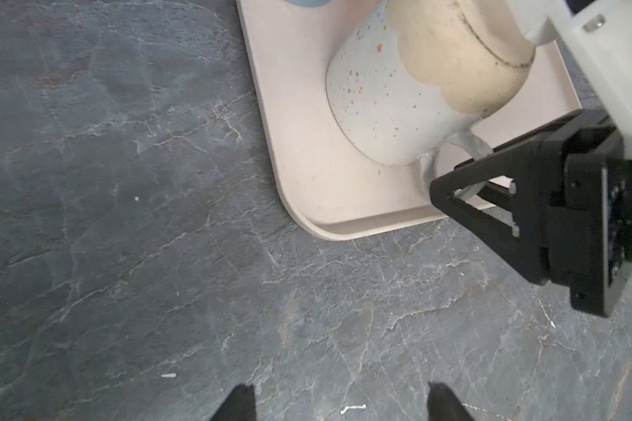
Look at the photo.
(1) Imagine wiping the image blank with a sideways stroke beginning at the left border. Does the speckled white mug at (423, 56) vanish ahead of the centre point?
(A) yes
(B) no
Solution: (B)
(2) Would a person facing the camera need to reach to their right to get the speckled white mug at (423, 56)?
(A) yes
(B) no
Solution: (B)
